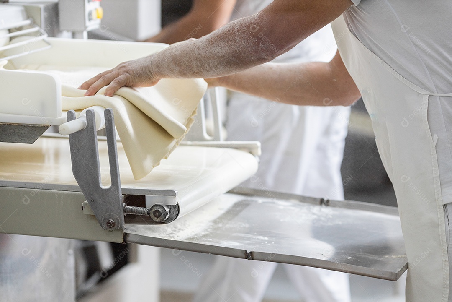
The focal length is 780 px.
Q: depth of the folded dough
Round it.
A: 1.8 m
Q: which one closer to camera, point x=427, y=135 or point x=282, y=69?
A: Point x=427, y=135
Q: Distance of the metal bracket at x=92, y=170 from the lens? Round it.
A: 1.7 m
Q: Need depth of point x=394, y=134 from the camera. Round it.
A: 1.8 m
Q: How far away does point x=433, y=1 sit from the point where this was shot? Round it.
A: 1.7 m
